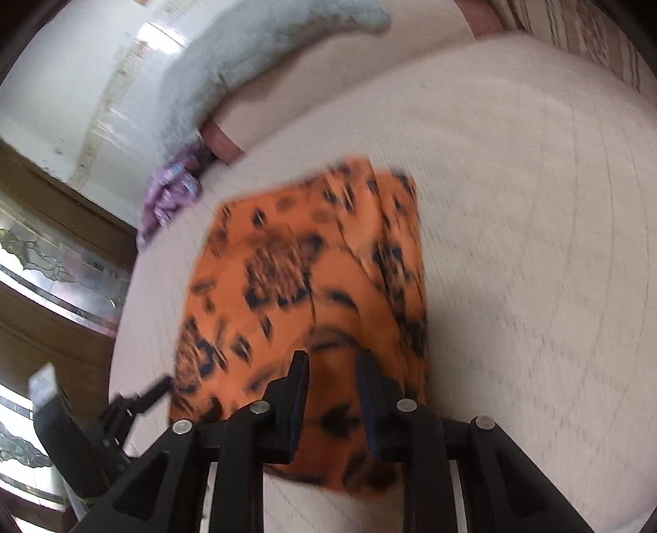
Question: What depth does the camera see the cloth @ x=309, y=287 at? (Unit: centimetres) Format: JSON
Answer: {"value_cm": 14.9}

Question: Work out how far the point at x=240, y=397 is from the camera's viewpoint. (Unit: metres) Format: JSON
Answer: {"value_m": 0.139}

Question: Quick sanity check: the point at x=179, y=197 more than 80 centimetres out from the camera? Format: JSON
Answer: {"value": false}

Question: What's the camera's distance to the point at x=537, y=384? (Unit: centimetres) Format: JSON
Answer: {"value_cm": 9.3}

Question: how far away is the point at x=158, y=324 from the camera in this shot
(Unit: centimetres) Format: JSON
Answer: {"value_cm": 39.2}

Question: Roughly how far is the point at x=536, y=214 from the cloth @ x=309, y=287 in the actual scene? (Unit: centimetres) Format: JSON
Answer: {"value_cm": 16.3}

